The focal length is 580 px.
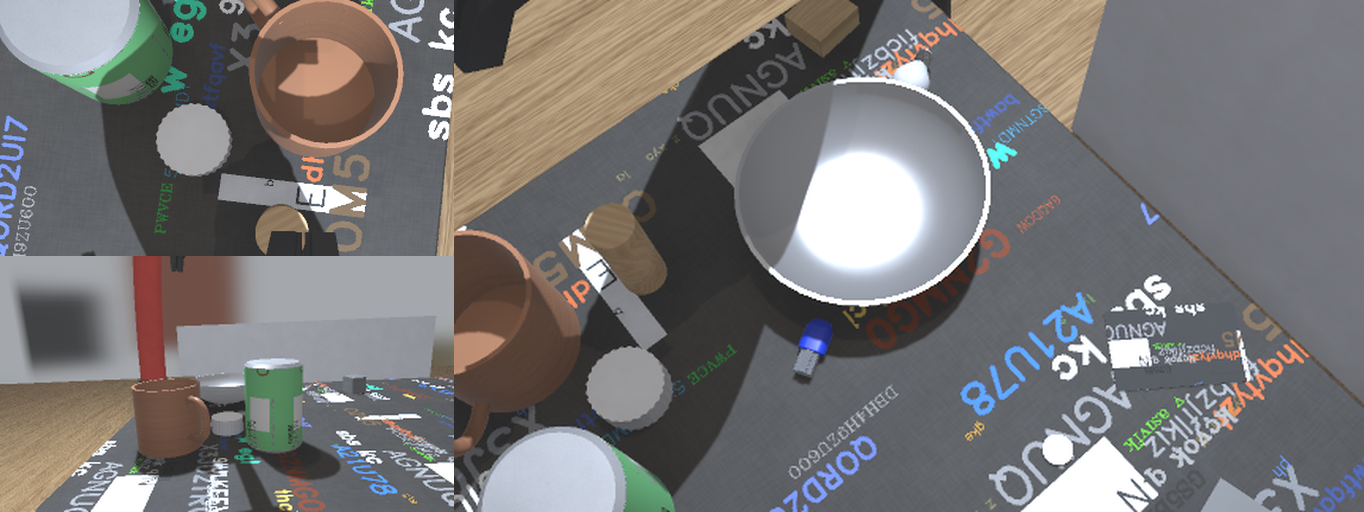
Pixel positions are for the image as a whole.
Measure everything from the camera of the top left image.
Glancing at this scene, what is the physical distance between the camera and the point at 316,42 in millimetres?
413

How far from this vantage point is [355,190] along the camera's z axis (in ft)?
1.321

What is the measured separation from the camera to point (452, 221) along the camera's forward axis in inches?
40.99

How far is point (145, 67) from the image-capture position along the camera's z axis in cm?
36.6

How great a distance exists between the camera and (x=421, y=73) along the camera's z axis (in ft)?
1.339

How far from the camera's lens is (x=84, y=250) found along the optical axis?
414mm

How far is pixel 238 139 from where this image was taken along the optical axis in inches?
16.29

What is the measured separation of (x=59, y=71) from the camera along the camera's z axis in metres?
0.317

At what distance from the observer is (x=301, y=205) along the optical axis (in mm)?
405
